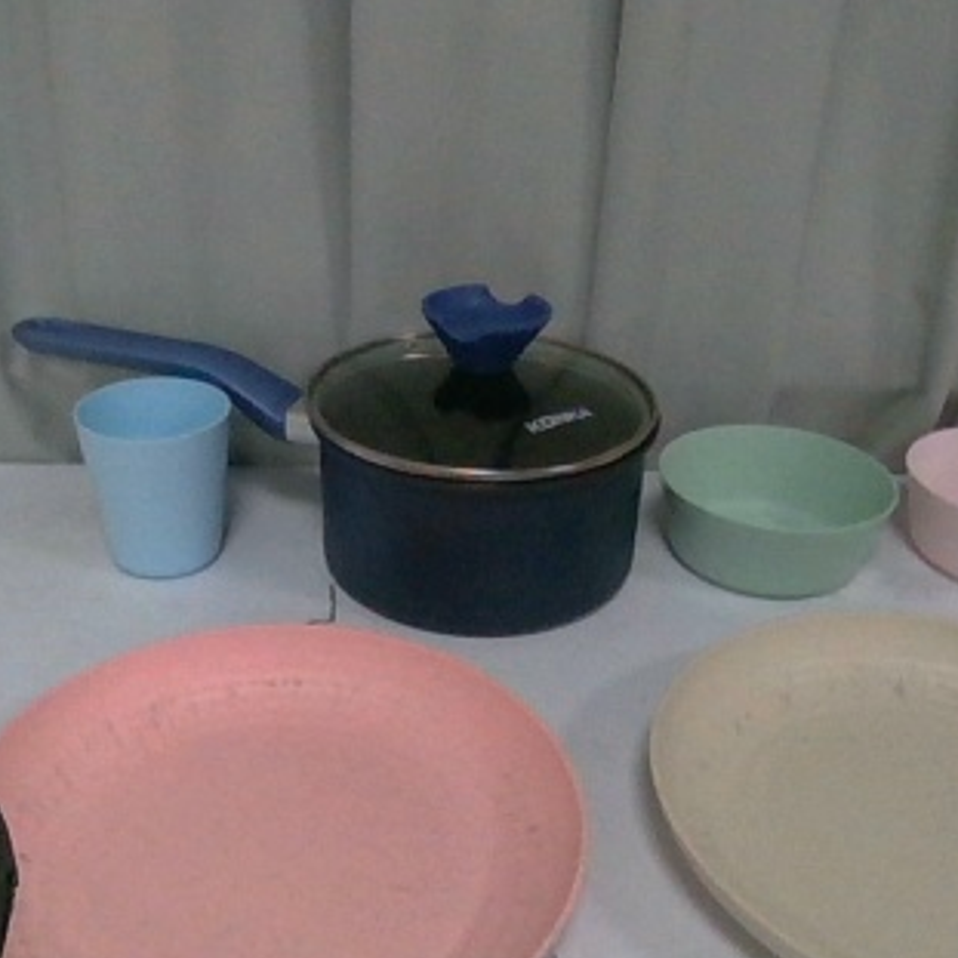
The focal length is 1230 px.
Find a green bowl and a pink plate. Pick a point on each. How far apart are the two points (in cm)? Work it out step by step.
Green bowl: at (777, 479), depth ≈ 67.3 cm
Pink plate: at (303, 839), depth ≈ 46.0 cm
Offset in the image plane ≈ 28.8 cm
Depth offset = 67.3 - 46.0 = 21.3 cm
Straight-line distance = √(offset in the image plane² + depth offset²) = √(28.8² + 21.3²) = 35.8 cm
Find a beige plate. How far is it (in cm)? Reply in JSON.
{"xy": [851, 768], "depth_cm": 48.9}
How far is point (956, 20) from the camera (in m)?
0.571
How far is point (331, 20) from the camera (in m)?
0.573
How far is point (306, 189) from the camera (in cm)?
61.7
